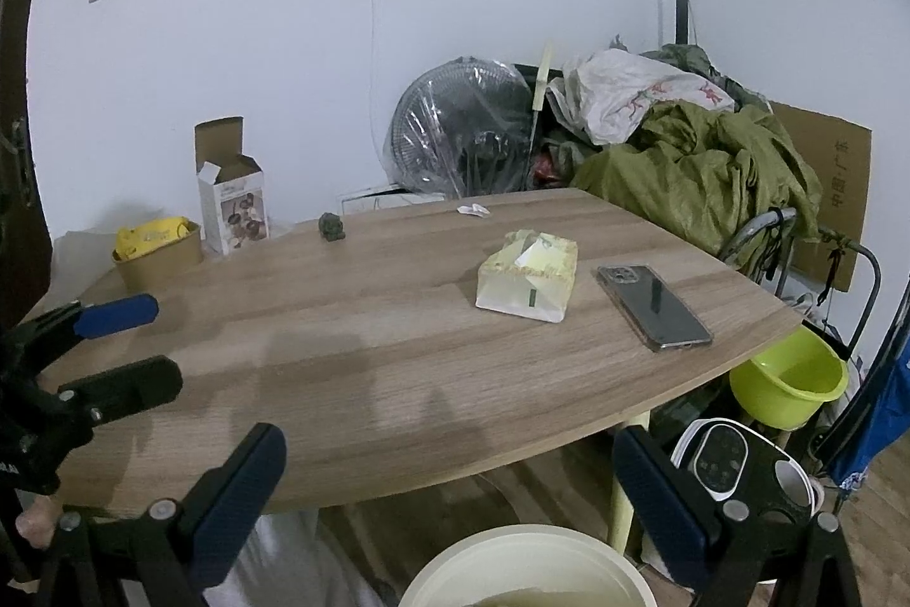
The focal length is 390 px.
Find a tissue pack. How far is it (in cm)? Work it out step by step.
Pixel: (528, 283)
Edge pixels: (481, 264), (574, 283)
Size in the image = √((574 - 481)² + (283 - 264)²) = 95 px
True size ≈ 9.3 cm
Distance = focal length · true size / size in the image = 390 · 9.3 / 95 = 38.2 cm
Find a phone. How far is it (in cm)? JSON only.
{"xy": [655, 307], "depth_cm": 37.8}
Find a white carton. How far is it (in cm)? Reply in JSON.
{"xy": [234, 207], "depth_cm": 53.9}
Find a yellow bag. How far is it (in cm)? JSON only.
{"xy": [150, 234], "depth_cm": 48.8}
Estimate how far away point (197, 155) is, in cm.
51.0
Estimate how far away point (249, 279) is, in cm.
48.8
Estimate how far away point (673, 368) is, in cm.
30.6
